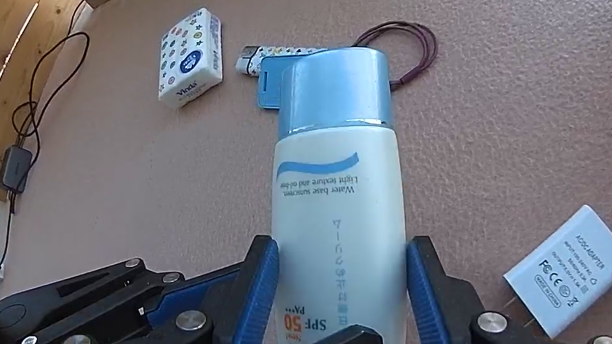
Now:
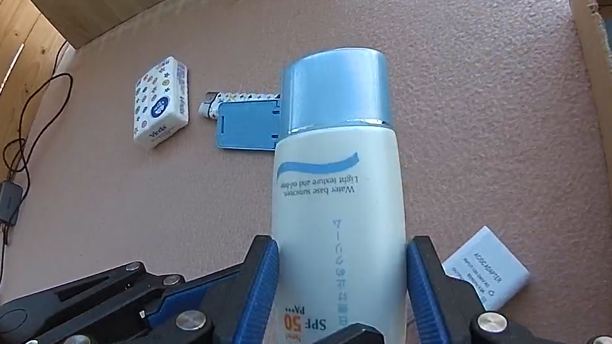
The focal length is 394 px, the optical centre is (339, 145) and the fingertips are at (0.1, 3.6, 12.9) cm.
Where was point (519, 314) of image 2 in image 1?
out of view
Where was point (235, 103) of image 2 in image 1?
[280, 57]
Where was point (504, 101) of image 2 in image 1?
[591, 69]
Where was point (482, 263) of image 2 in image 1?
[584, 247]
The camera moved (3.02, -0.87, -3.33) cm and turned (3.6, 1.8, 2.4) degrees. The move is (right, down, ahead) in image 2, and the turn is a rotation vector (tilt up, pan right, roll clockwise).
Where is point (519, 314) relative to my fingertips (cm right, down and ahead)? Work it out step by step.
In image 1: out of view, so can't triangulate
Depth by eye: about 16.6 cm
Right of the camera: about 8.8 cm
Down from the camera: about 8.3 cm
From the fingertips = (right, down, depth) - fingertips = (8.8, 8.3, 16.6) - (0.1, 3.6, 12.9) = (8.7, 4.7, 3.7) cm
Between the fingers? no
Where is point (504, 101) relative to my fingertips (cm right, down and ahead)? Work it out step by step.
In image 1: (591, 69)
Lens distortion: too large to triangulate
Depth by eye: about 21.5 cm
Right of the camera: about 9.6 cm
Down from the camera: about -2.6 cm
From the fingertips = (right, down, depth) - fingertips = (9.6, -2.6, 21.5) - (0.1, 3.6, 12.9) = (9.5, -6.2, 8.6) cm
Between the fingers? no
